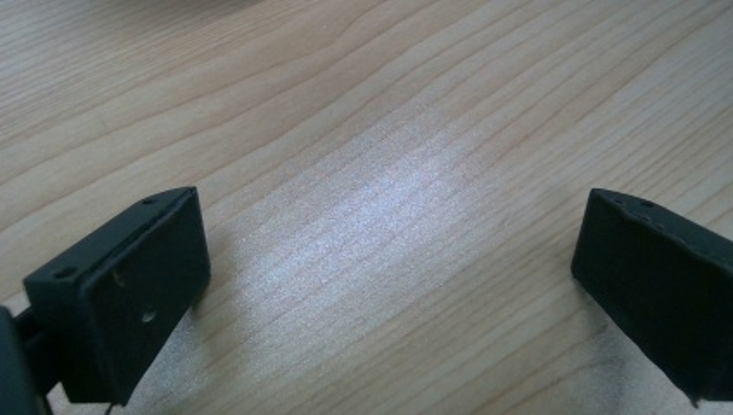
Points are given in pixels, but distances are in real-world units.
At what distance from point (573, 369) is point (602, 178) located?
55 millimetres

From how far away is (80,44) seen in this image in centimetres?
12.4

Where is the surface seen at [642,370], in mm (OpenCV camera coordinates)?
(66, 39, 89)

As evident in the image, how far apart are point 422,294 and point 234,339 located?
0.155ft

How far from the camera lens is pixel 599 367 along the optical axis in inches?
3.51

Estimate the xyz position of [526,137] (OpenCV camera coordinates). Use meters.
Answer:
(0.048, -0.021, 0.113)

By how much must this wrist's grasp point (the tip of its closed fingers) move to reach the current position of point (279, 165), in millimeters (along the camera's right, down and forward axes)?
(-30, -8, 0)

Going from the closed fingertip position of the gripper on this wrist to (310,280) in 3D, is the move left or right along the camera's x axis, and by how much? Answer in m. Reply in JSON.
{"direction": "left", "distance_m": 0.019}

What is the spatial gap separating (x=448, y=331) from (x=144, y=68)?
0.122 meters

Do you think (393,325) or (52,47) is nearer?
(393,325)

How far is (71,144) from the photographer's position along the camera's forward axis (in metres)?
0.109

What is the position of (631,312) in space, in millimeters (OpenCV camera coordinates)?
(50, 19, 70)

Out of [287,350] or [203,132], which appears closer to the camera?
[287,350]

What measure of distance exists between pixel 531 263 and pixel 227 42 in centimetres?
11.7

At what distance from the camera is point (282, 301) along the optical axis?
0.093 meters

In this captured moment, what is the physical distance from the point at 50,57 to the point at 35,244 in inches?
2.56

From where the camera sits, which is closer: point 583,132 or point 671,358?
point 671,358

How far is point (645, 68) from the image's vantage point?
12.5 centimetres

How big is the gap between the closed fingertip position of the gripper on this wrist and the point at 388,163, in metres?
0.008

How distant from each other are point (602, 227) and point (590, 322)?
0.103 feet

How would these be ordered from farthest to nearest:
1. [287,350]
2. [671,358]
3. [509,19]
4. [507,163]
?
[509,19], [507,163], [287,350], [671,358]

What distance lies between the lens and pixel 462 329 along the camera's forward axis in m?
0.092

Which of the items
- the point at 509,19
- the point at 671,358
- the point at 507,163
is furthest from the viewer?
the point at 509,19

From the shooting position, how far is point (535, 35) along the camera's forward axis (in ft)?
0.425

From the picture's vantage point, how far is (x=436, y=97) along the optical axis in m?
0.118

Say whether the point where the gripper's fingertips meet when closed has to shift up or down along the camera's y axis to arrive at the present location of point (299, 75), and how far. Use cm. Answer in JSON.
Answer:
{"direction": "up", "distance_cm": 3.8}

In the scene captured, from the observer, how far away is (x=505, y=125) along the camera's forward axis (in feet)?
0.377
